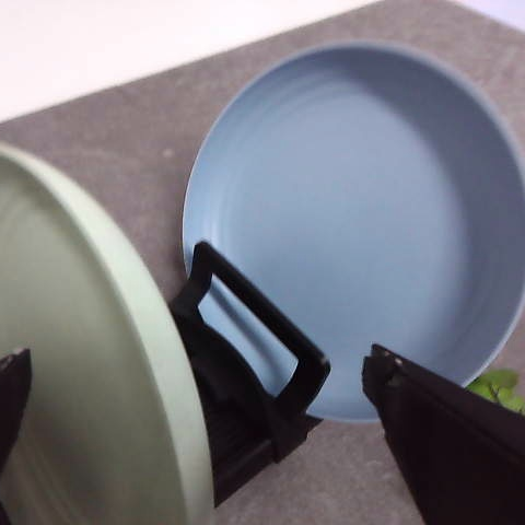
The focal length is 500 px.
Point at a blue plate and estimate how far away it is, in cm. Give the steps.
Pixel: (368, 219)
Endpoints: (248, 84), (489, 363)
Size in pixels = sqrt((489 - 248)^2 + (363 - 84)^2) = 369 px
Physical size: about 19.3 cm
Depth = focal length * physical size / size in pixels = 500 * 19.3 / 369 = 26.2 cm
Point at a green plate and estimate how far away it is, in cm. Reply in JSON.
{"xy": [56, 334], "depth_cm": 19.1}
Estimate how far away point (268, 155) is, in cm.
30.6
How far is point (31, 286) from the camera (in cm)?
19.8
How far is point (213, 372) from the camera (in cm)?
31.2
